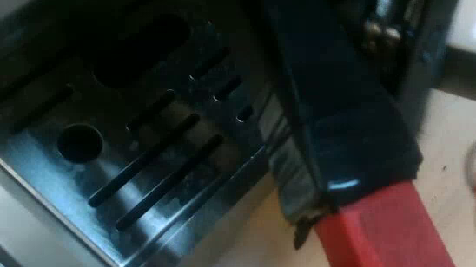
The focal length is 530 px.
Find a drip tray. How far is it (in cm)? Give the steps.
Location: (130, 133)
Endpoints: (42, 31), (227, 211)
Size in pixels = √((227 - 42)² + (211 - 31)²) = 258 px
Actual size ≈ 12.1 cm
Distance = focal length × actual size / size in pixels = 530 × 12.1 / 258 = 24.9 cm
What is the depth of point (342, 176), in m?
0.096
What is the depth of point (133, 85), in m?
0.254
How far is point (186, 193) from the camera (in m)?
0.243
